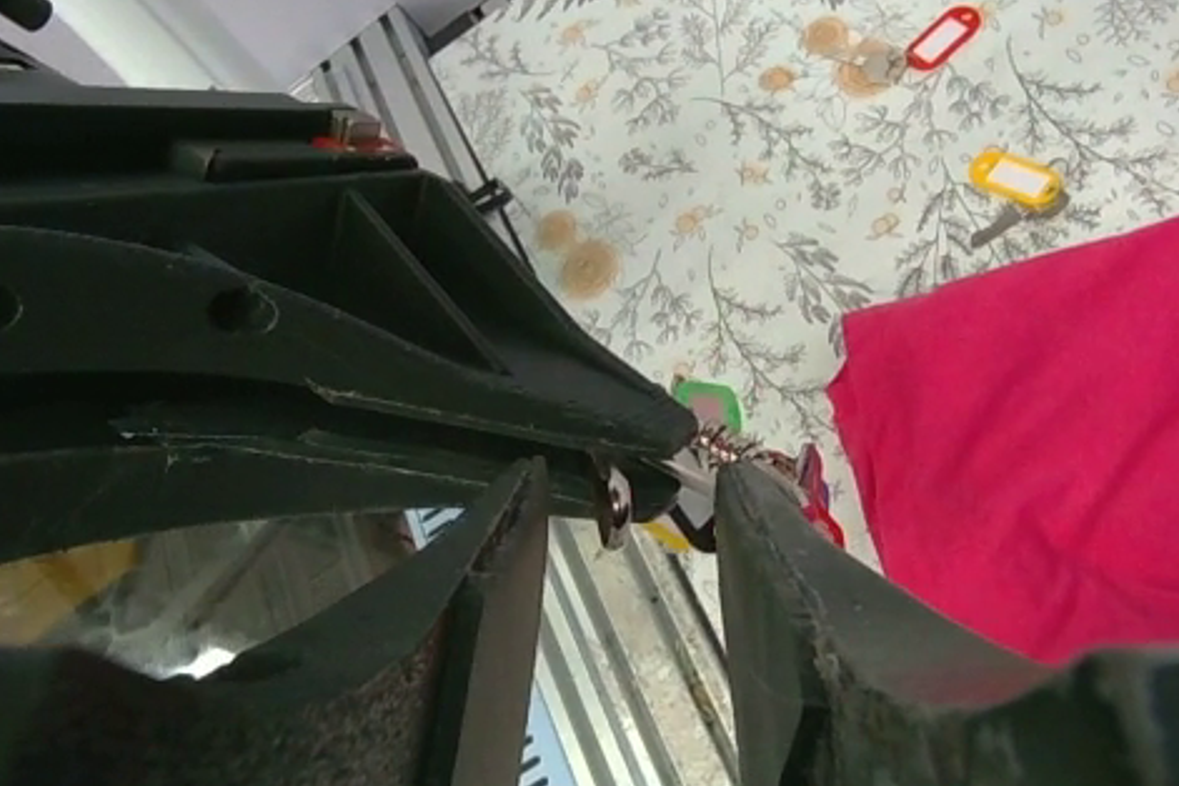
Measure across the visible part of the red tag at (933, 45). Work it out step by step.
Actual span ≈ 5.0 cm
Edge pixels: (911, 67), (975, 8)
Span in the image = sqrt((975 - 911)^2 + (67 - 8)^2) = 87 px
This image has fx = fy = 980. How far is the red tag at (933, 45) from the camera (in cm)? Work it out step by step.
Distance from the camera = focal length * actual span / span in the image = 980 * 5.0 / 87 = 56.3 cm
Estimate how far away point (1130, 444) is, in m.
0.417
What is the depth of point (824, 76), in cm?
58.0
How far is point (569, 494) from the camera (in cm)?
17.2
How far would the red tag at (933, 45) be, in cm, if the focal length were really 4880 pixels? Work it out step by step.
Distance from the camera = focal length * actual span / span in the image = 4880 * 5.0 / 87 = 280.5 cm
